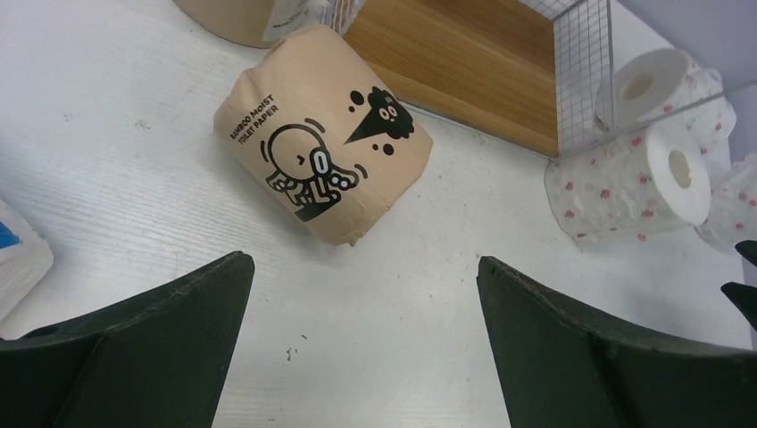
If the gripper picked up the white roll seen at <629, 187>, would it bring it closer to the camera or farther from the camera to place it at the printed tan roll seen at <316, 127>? Closer.
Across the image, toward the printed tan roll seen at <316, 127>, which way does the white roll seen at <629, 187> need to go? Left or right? Left.
